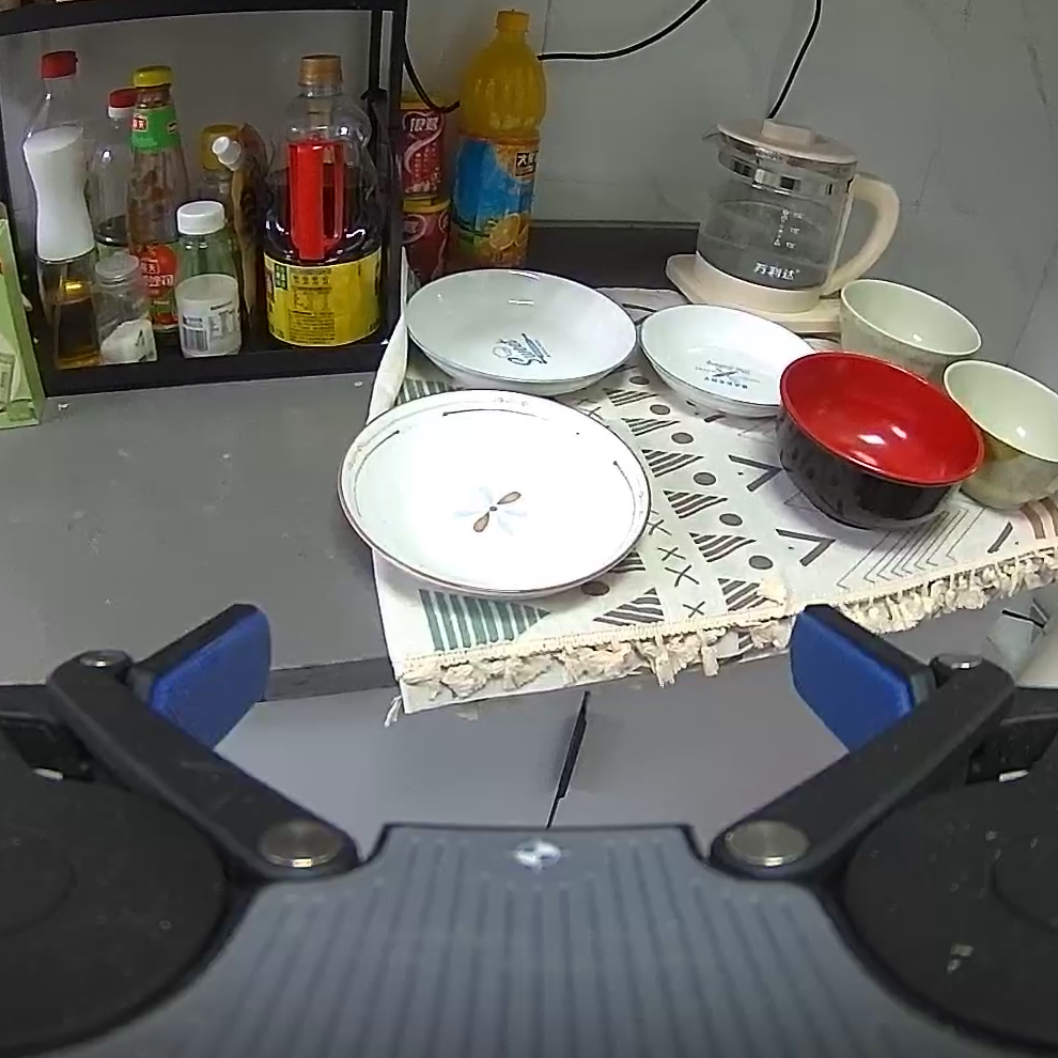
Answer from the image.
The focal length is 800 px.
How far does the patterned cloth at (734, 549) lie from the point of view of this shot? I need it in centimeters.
52.1 cm
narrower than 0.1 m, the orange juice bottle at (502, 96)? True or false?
True
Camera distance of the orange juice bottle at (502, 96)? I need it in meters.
0.679 m
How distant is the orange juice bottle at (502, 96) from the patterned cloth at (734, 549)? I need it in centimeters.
44.4 cm
